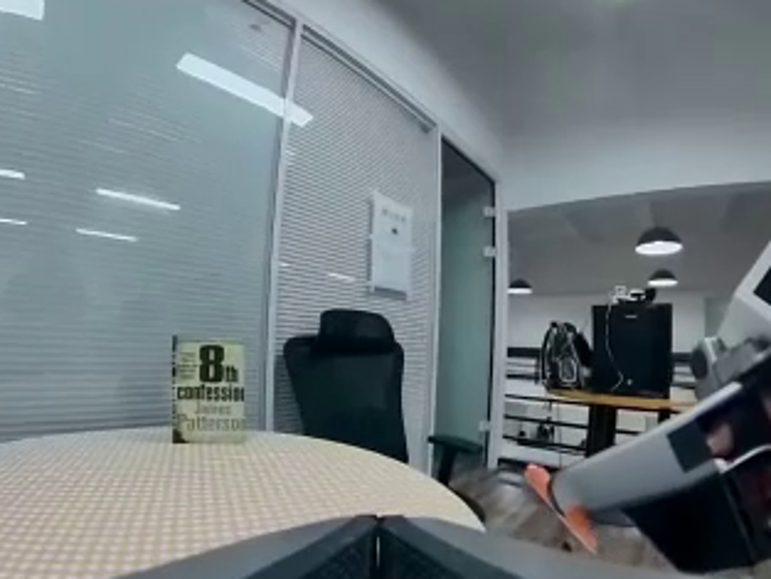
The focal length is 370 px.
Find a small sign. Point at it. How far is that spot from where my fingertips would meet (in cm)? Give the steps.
Where the fingertips would meet: pixel (390, 509), depth ≈ 11.0 cm
Small sign: pixel (208, 392), depth ≈ 81.3 cm
Ahead = object depth - fingertip depth = 81.3 - 11.0 = 70.3 cm
Right of the fingertips ≈ -36.7 cm
Down from the fingertips ≈ 7.1 cm
Straight-line distance = √(ahead² + right² + down²) = √(70.3² + (-36.7)² + 7.1²) = 79.6 cm
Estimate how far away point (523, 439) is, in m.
2.87
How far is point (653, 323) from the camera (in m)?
1.62
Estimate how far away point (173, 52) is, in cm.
97.1
